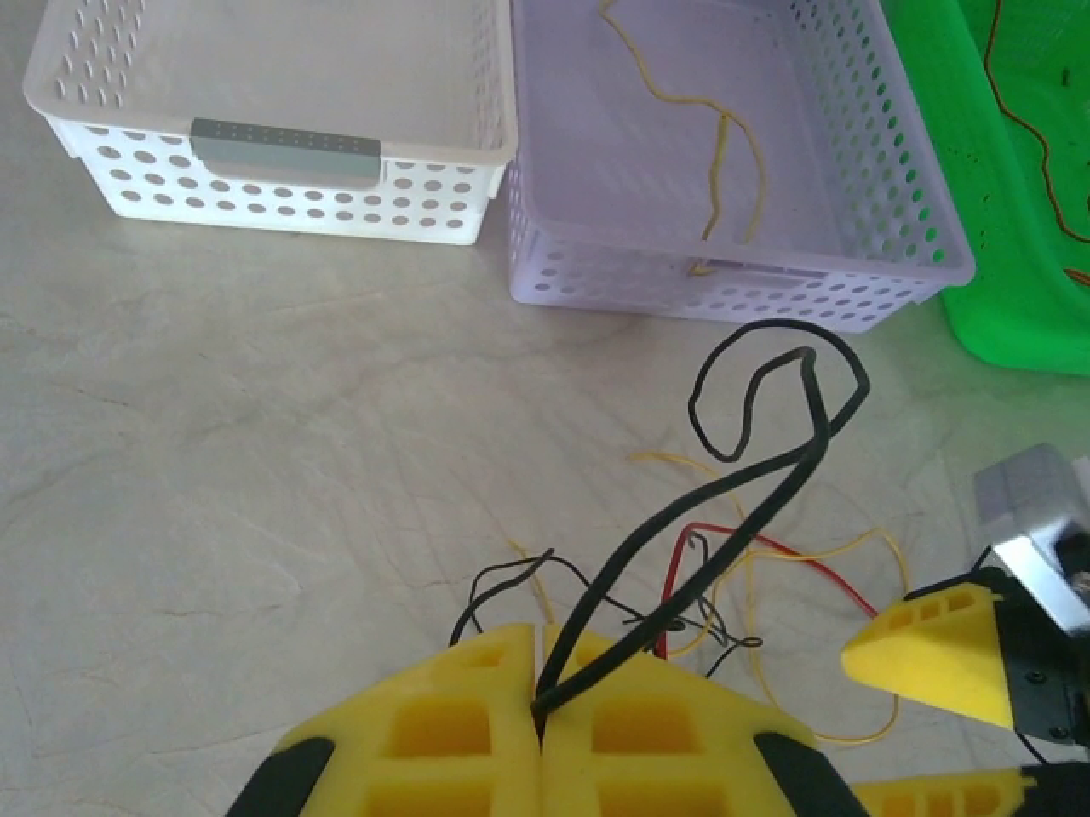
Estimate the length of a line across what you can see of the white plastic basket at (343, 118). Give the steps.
True size ≈ 19.9 cm
Edge pixels: (50, 121), (515, 121)
Size in the image = 515 - 50 = 465 px
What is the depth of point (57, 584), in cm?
27.6
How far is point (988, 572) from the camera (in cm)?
25.7
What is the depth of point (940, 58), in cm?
43.7
